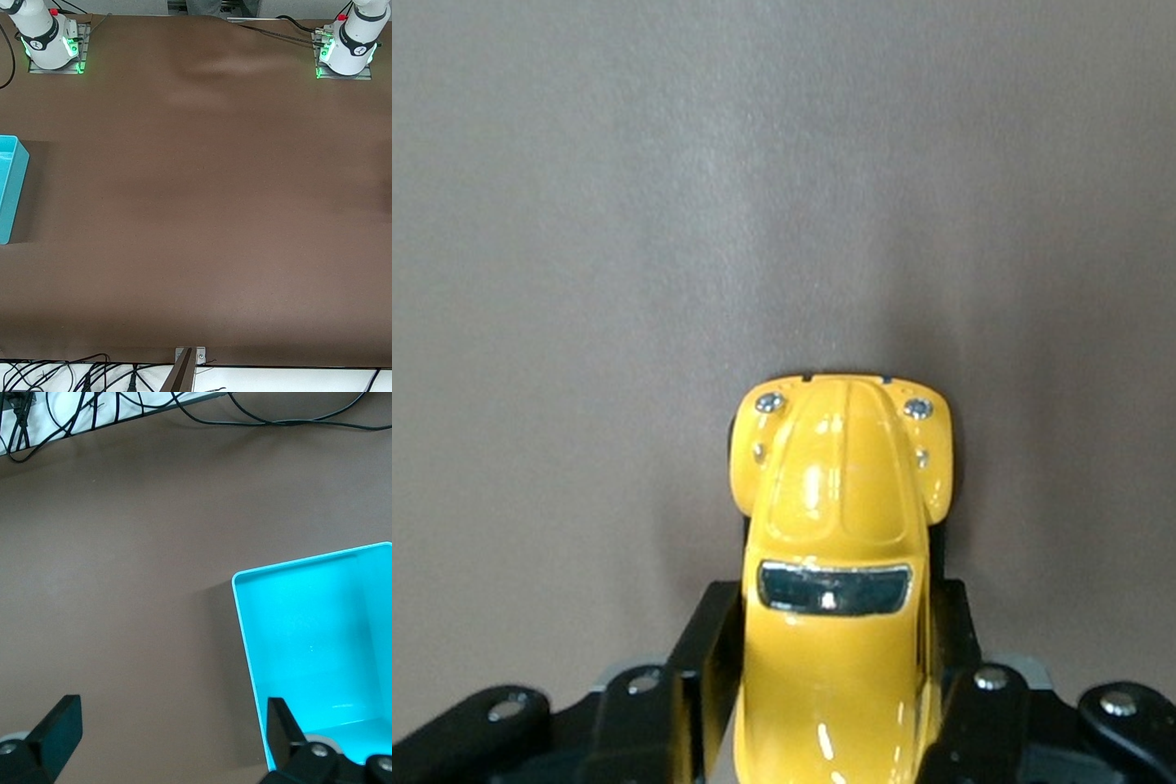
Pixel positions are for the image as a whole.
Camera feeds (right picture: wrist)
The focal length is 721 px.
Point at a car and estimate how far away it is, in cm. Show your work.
Position in the image: (838, 582)
Edge pixels: (743, 579), (930, 579)
Apparent size = 930 - 743 = 187 px
Physical size ≈ 3.6 cm
Depth = focal length * physical size / apparent size = 721 * 3.6 / 187 = 13.9 cm
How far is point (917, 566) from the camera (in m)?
0.138
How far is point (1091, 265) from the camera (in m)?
0.158
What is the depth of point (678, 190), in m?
0.158
